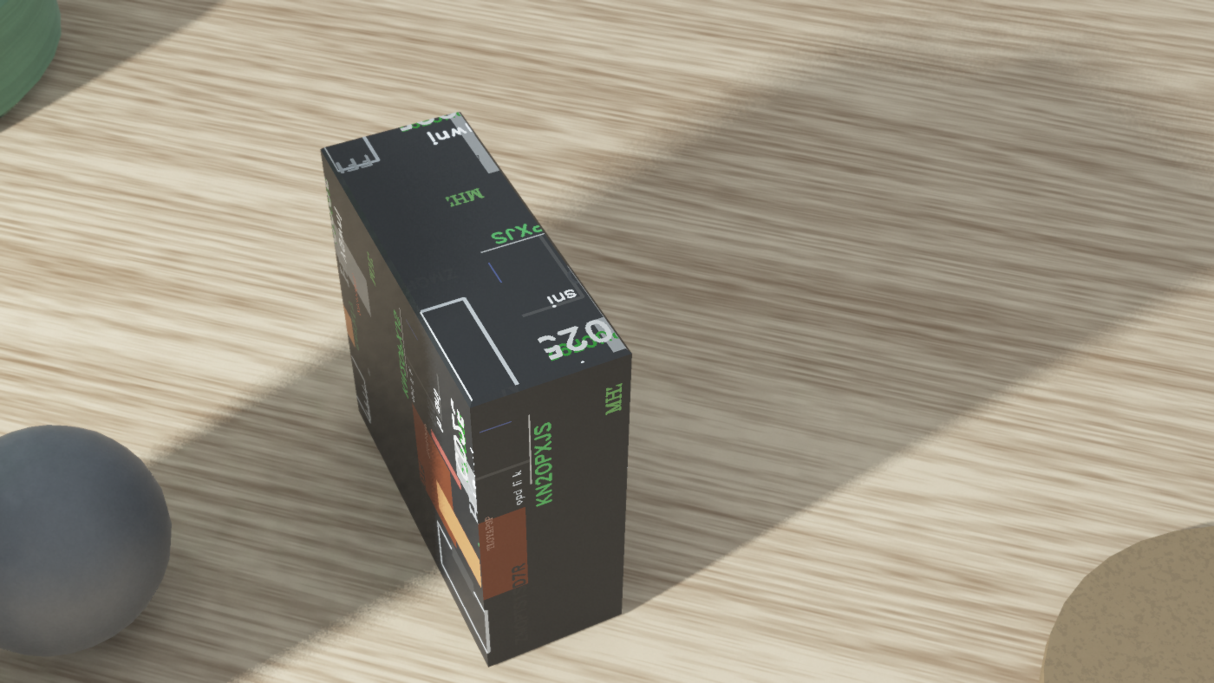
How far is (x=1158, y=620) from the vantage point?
288mm

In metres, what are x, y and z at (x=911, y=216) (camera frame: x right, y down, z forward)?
(0.079, -0.032, 0.383)

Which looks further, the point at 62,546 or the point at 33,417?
the point at 33,417

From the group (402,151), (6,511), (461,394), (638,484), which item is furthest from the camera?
(638,484)

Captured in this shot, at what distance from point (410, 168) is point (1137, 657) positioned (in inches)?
6.54

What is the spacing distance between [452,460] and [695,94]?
0.196 m

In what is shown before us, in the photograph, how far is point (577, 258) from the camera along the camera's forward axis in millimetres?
368

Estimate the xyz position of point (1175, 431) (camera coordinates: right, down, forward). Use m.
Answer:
(0.127, 0.020, 0.330)

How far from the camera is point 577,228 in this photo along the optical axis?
0.377 meters

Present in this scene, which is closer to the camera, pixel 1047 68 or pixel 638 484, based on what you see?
pixel 638 484

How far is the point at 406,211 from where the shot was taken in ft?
0.867

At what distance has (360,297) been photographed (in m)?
0.287

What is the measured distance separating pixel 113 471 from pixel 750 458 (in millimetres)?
133

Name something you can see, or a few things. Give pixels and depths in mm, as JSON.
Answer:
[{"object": "box", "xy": [484, 382], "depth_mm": 234}]

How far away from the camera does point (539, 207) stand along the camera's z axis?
383 millimetres

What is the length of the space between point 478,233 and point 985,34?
24.2cm

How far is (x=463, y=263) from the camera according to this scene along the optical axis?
0.835 feet

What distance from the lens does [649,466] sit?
1.049ft
